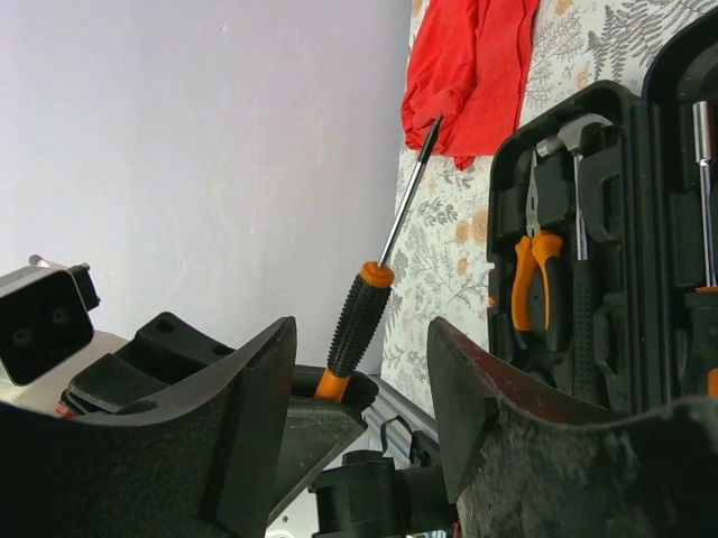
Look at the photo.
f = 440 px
<question>If a depth map placed the hammer at pixel column 587, row 383 at the distance where the thin screwdriver at pixel column 370, row 291 really is, would the mapped distance for the hammer at pixel column 587, row 383 be too low or too high?</question>
<answer>too low</answer>
<question>Placing a thin print of this photo face up on a lightbox and looking down, which side would the moulded black case at pixel column 640, row 191 appear on: right or left?</question>
<answer>right</answer>
<question>Suppose the robot is aiming for the thin screwdriver at pixel column 370, row 291 but is positioned above the hammer at pixel column 587, row 383 by mistake. To fix this, should it move right or left?</question>
<answer>left</answer>
<question>If the photo were rotated 90 degrees clockwise, would the hammer at pixel column 587, row 383 appear above or below the thin screwdriver at pixel column 370, row 291?</question>
<answer>below</answer>
